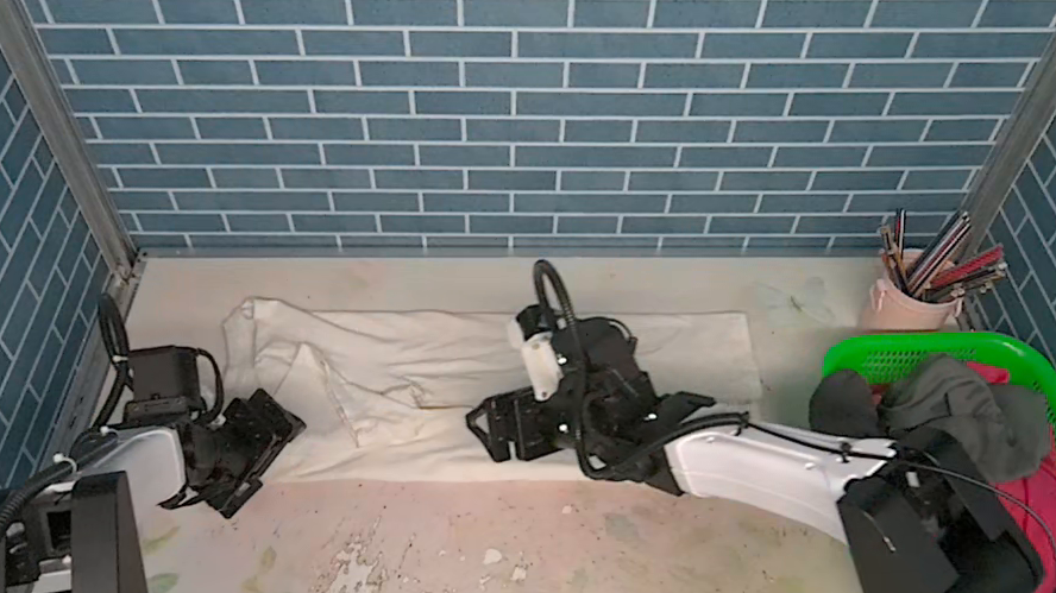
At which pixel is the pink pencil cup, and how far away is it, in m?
(886, 308), 1.065 m
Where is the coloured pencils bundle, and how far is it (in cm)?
(941, 264), 107.1 cm
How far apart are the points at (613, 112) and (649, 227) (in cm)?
20.8
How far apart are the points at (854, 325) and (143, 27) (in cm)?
95.6
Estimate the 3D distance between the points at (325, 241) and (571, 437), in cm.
59.2
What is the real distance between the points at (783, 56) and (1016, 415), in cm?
47.9
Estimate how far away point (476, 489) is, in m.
1.001
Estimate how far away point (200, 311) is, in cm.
115.8
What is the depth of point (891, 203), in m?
1.208
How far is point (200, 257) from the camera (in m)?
1.278
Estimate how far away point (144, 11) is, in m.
0.987
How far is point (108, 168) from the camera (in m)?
1.154
